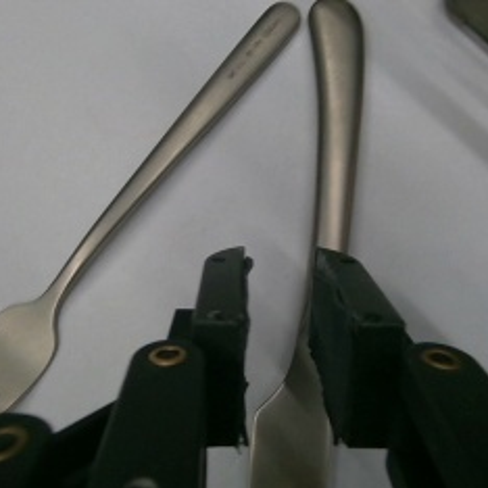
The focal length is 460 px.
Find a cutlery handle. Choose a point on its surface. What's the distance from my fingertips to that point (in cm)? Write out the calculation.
Where the fingertips would meet: pixel (269, 276), depth ≈ 11.2 cm
Cutlery handle: pixel (336, 26), depth ≈ 15.1 cm
Forward = object depth - fingertip depth = 15.1 - 11.2 = 3.9 cm
Right of the fingertips ≈ 2.6 cm
Down from the fingertips ≈ -8.2 cm
Total distance = √(forward² + right² + down²) = √(3.9² + 2.6² + (-8.2)²) = 9.4 cm
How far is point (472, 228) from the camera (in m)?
0.14
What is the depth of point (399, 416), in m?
0.07
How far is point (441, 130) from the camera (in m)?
0.14
